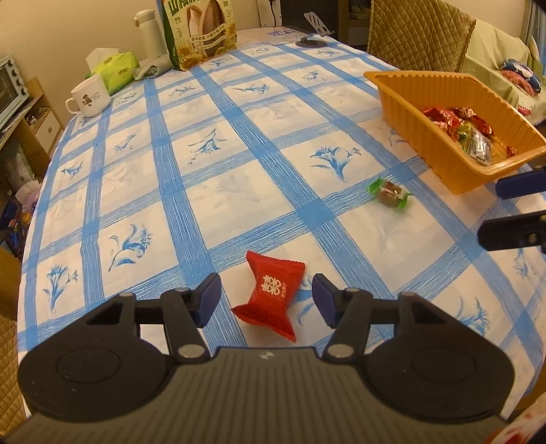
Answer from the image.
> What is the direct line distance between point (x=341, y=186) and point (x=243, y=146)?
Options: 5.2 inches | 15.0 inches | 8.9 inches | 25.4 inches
5.2 inches
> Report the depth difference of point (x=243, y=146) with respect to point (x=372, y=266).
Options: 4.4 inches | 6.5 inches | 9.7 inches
4.4 inches
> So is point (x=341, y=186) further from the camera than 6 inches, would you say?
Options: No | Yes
Yes
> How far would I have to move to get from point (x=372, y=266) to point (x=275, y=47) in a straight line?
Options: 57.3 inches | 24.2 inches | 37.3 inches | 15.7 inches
24.2 inches
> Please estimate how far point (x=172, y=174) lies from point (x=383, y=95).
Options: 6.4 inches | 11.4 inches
11.4 inches
